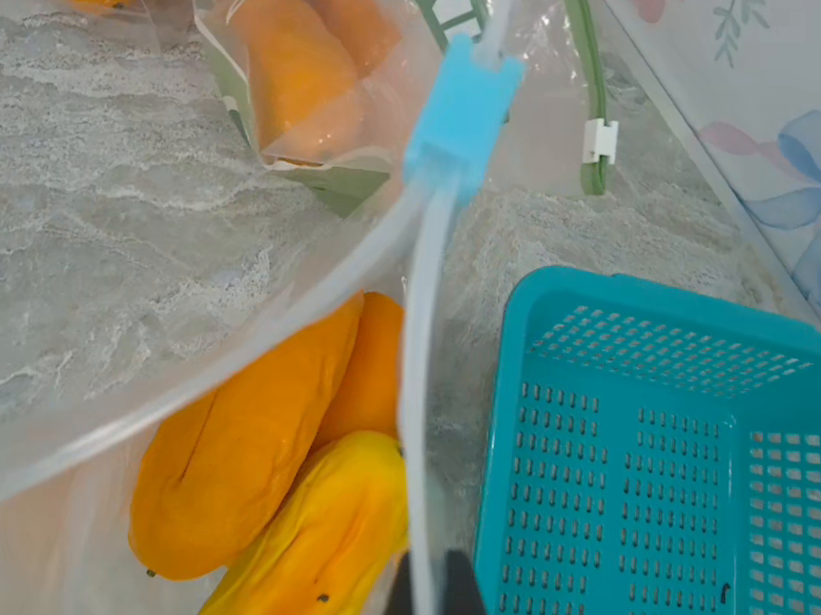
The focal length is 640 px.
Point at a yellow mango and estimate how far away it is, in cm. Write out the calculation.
Position in the image: (297, 585)
Edge pixels: (261, 536), (361, 610)
Size in pixels = √((361 − 261)² + (610 − 536)²) = 124 px
Physical size ≈ 5.1 cm
Depth = focal length × physical size / size in pixels = 640 × 5.1 / 124 = 26.3 cm
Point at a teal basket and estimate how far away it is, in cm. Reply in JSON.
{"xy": [697, 514], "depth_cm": 46.3}
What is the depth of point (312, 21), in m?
0.295
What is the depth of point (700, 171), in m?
0.539
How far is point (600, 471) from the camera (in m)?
0.445
